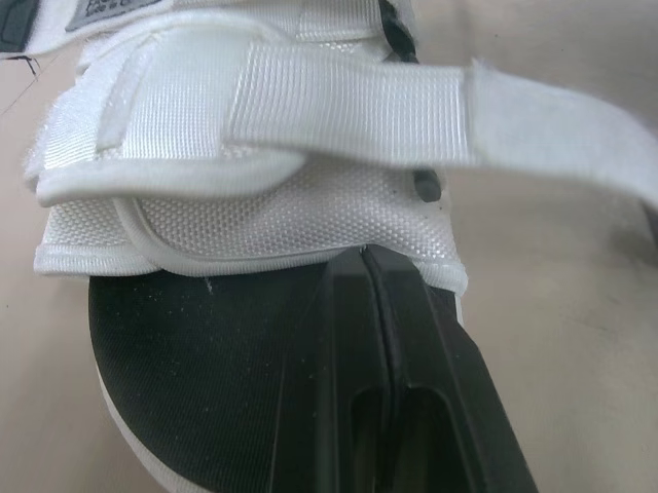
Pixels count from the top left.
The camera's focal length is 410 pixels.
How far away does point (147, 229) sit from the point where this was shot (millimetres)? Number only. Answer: 94
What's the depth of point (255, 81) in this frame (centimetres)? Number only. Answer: 8.4
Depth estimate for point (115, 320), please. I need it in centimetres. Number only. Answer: 10.4
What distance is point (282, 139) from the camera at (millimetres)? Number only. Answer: 82
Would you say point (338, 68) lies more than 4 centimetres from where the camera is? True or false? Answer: true
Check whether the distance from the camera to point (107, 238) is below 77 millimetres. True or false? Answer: false
